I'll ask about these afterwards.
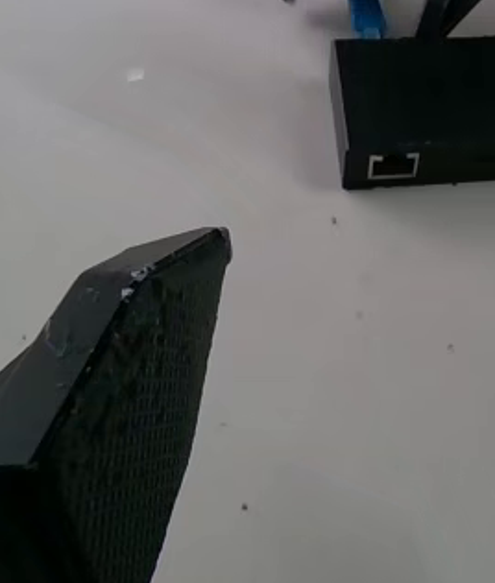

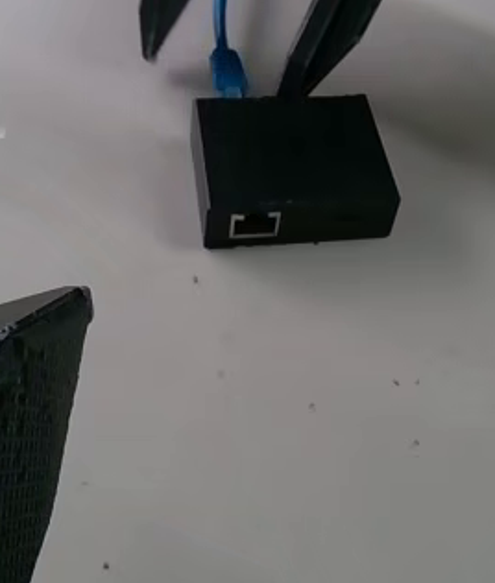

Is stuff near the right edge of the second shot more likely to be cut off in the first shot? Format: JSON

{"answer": "yes"}

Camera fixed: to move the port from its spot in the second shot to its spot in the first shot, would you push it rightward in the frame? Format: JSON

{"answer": "yes"}

